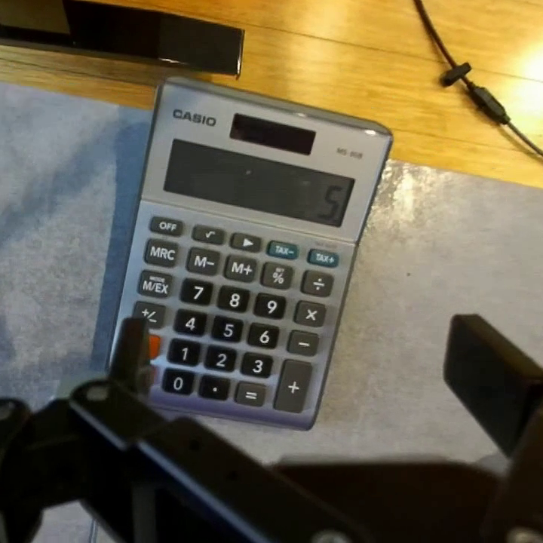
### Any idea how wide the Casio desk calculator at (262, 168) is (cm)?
10 centimetres

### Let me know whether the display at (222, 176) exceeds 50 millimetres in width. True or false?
false

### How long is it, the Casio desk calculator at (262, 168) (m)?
0.14 metres

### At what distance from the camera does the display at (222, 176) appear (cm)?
24 centimetres

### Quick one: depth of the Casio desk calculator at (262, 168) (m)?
0.24 metres

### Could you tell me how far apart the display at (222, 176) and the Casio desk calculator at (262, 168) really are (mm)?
18 millimetres

